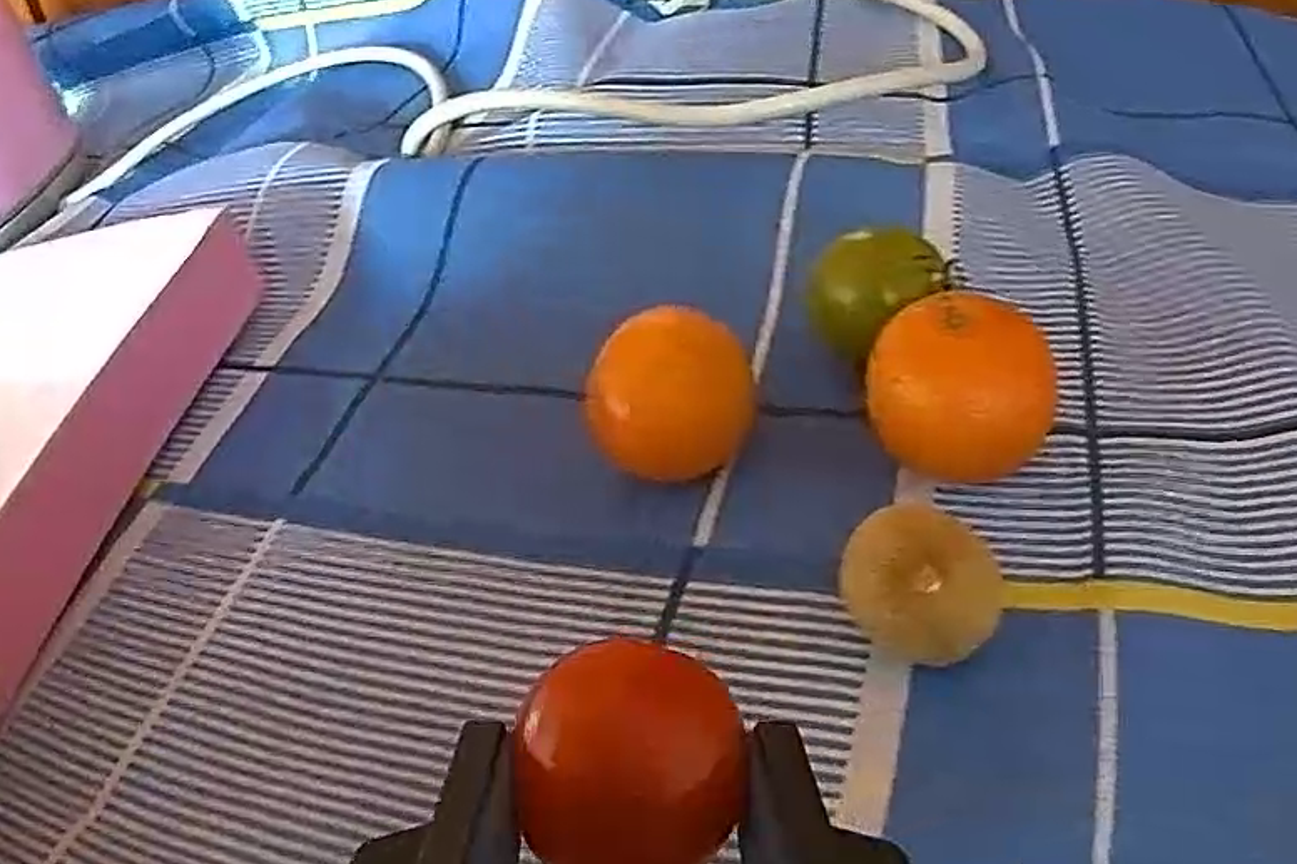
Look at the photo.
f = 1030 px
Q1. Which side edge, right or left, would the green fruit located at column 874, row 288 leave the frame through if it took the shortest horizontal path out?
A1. Right.

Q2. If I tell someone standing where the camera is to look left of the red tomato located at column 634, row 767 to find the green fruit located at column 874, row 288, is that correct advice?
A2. No.

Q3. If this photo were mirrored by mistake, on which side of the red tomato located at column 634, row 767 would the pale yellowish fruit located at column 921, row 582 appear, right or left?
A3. Left.

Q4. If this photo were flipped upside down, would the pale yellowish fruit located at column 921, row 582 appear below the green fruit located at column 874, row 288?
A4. No.

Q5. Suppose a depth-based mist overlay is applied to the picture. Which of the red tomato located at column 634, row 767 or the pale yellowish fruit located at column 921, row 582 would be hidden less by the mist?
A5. The red tomato.

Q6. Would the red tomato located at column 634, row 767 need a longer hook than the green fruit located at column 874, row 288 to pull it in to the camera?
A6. No.

